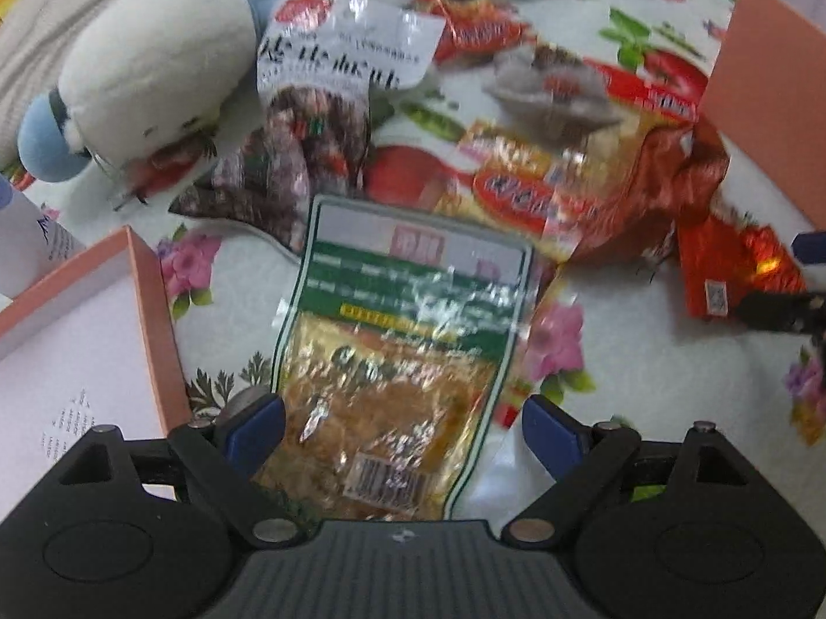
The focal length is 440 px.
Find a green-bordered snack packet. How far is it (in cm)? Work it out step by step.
Position in the image: (399, 354)
Edge pixels: (279, 340), (495, 396)
Apparent size = sqrt((495 - 279)^2 + (396 - 340)^2) = 223 px
True size: about 9.8 cm
Depth = focal length * true size / apparent size = 440 * 9.8 / 223 = 19.3 cm
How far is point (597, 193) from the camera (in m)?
0.209
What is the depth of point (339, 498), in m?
0.158
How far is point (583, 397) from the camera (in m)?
0.170
